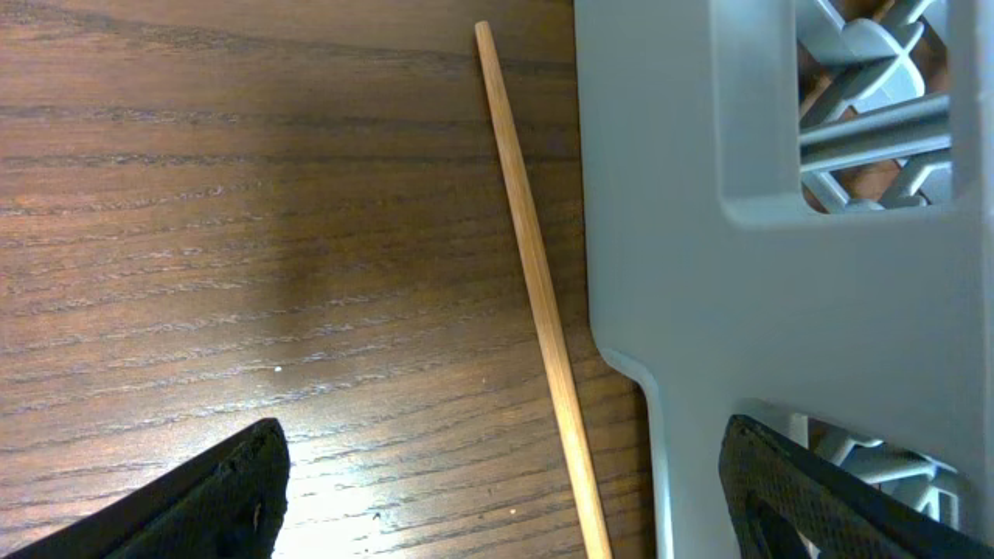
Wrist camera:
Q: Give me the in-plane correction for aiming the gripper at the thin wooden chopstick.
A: 6 mm to the right; 40 mm up
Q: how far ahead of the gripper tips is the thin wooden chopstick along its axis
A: about 78 mm
